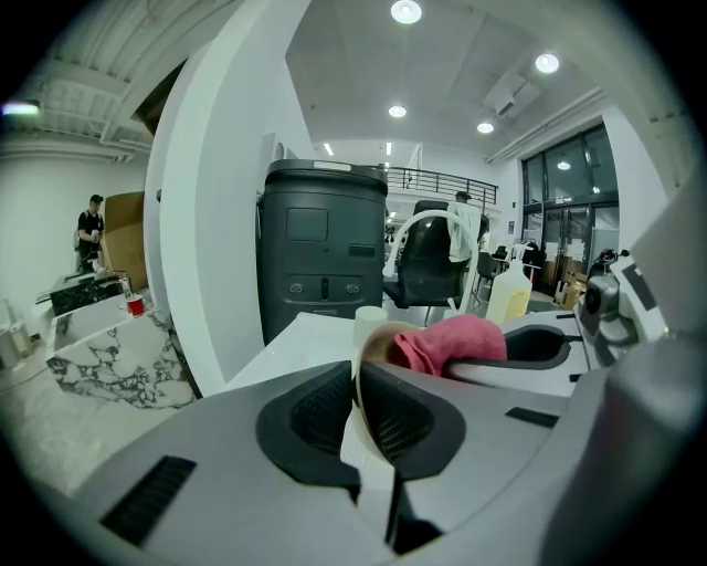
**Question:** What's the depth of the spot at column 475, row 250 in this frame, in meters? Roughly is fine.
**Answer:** The spot at column 475, row 250 sits about 0.34 meters away.

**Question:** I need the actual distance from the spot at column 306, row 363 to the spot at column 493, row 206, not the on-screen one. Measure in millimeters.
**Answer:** It comes to 7448 millimeters.

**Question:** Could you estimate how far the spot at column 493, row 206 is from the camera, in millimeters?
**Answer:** I'd say 4750 millimeters.

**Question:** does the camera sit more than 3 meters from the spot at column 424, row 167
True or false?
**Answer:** True

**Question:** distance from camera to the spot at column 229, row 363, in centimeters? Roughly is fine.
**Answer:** Somewhere near 45 centimeters.

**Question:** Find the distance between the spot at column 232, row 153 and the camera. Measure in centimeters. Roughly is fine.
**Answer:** About 34 centimeters from the camera.

